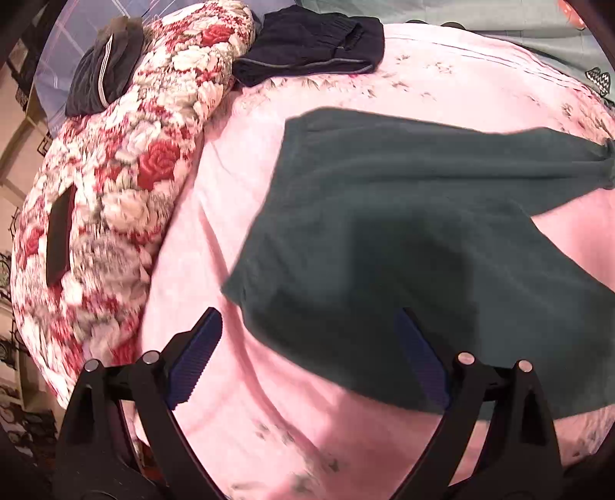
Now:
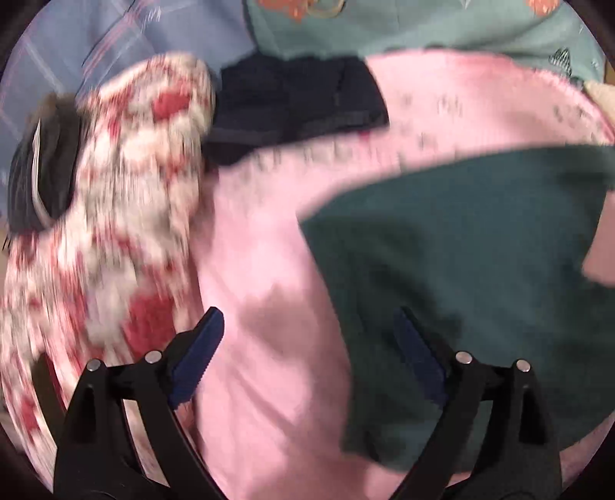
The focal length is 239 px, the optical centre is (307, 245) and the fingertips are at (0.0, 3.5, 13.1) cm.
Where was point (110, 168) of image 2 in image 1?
[162, 70]
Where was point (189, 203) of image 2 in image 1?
[212, 97]
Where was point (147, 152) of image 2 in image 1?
[191, 63]
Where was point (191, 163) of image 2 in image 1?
[221, 73]
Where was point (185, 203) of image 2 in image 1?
[209, 95]
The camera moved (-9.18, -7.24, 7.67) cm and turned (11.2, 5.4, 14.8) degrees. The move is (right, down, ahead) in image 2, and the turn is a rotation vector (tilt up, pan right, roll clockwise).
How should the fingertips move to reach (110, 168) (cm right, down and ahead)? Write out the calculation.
Match in image 1: (162, 70)
Lens distortion: too large to triangulate
Estimated depth ~ 18.2 cm
Right of the camera ~ -21.4 cm
Down from the camera ~ -8.3 cm
From the fingertips = (right, down, depth) - fingertips = (-21.4, -8.3, 18.2) - (0.0, 3.5, 13.1) = (-21.4, -11.8, 5.1) cm
Would the fingertips close on that exact spot? no
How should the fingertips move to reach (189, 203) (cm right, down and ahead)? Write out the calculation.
Match in image 1: (212, 97)
Lens distortion: too large to triangulate
Estimated depth ~ 25.4 cm
Right of the camera ~ -13.9 cm
Down from the camera ~ -4.9 cm
From the fingertips = (right, down, depth) - fingertips = (-13.9, -4.9, 25.4) - (0.0, 3.5, 13.1) = (-13.9, -8.4, 12.3) cm
Would the fingertips close on that exact spot? no
